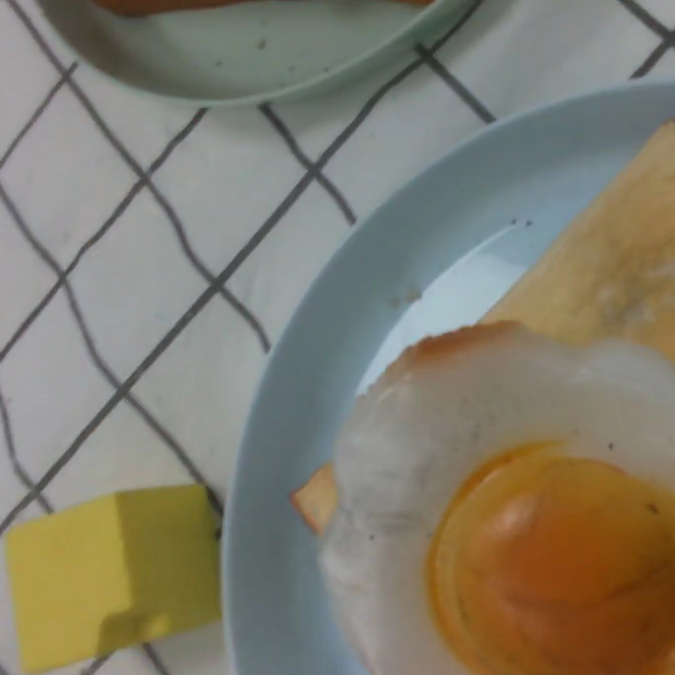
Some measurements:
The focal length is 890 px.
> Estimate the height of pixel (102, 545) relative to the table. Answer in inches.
1.3 inches
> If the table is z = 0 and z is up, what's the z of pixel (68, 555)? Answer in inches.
1.3 inches
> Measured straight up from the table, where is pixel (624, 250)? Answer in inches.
0.8 inches
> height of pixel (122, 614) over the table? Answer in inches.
1.2 inches
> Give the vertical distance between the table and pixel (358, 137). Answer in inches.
0.0 inches
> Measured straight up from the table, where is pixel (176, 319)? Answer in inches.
0.0 inches
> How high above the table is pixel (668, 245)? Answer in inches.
0.8 inches
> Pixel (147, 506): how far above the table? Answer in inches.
0.9 inches
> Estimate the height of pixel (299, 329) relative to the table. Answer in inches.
0.6 inches
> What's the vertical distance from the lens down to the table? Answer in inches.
7.9 inches
